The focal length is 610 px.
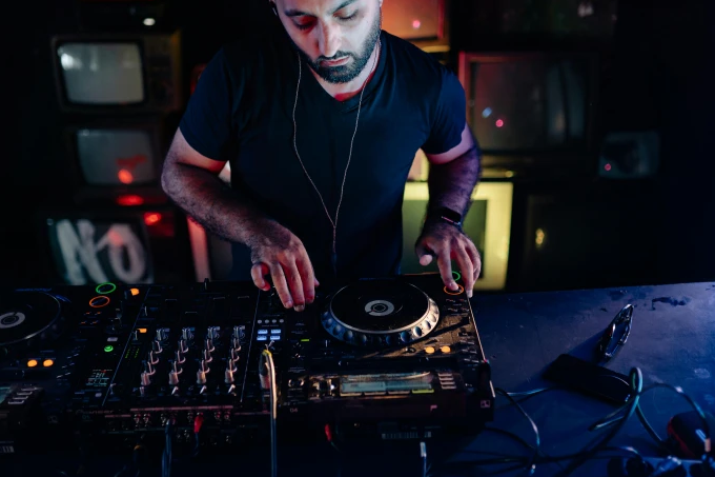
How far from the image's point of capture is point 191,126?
188cm

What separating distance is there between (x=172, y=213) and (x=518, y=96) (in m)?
1.80

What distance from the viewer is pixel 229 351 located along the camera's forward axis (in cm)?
125

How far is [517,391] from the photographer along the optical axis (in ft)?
4.48

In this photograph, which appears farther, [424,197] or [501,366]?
[424,197]

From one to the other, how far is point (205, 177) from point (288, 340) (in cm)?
79

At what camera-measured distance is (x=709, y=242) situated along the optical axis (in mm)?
3413

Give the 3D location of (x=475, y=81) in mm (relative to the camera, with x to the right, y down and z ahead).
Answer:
(553, -732, 2859)

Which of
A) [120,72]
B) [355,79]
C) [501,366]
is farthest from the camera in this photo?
[120,72]

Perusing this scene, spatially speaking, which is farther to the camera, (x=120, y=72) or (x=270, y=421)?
(x=120, y=72)

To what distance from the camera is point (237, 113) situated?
72.9 inches

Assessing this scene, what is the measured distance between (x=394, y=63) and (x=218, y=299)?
97 centimetres

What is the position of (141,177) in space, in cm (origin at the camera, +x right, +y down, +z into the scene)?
(-108, -31, 306)

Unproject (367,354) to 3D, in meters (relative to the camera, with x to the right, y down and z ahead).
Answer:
(0.02, 0.24, 1.25)

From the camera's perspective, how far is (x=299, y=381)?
118cm

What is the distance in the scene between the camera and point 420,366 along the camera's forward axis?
3.99 ft

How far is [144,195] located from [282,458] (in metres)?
2.20

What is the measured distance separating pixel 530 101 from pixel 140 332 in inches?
87.5

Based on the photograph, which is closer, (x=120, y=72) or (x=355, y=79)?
(x=355, y=79)

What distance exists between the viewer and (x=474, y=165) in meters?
2.09

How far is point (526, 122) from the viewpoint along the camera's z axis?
2.95 meters

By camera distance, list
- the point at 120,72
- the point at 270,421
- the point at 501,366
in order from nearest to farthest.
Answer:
the point at 270,421
the point at 501,366
the point at 120,72

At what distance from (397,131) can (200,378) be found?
1067mm
